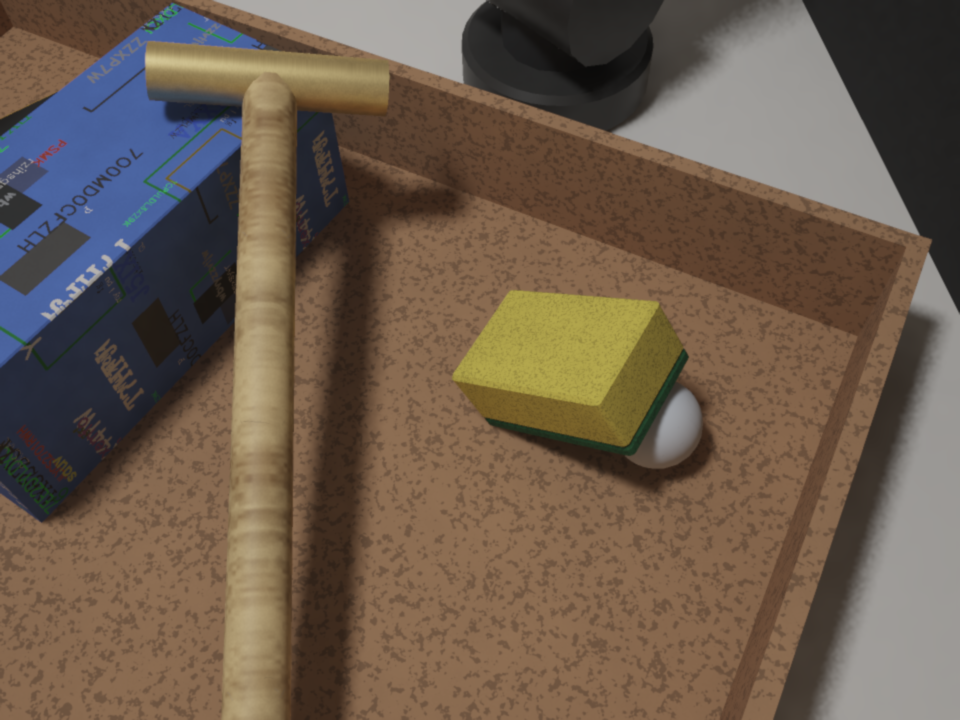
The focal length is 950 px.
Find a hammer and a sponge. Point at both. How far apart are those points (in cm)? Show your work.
Hammer: pixel (263, 332), depth ≈ 39.3 cm
Sponge: pixel (574, 368), depth ≈ 40.8 cm
Difference across the image ≈ 13.1 cm
Depth difference = 40.8 - 39.3 = 1.5 cm
Straight-line distance = √(difference across the image² + depth difference²) = √(13.1² + 1.5²) = 13.2 cm
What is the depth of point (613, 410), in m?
0.40
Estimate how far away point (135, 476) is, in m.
0.46
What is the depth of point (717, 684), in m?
0.40
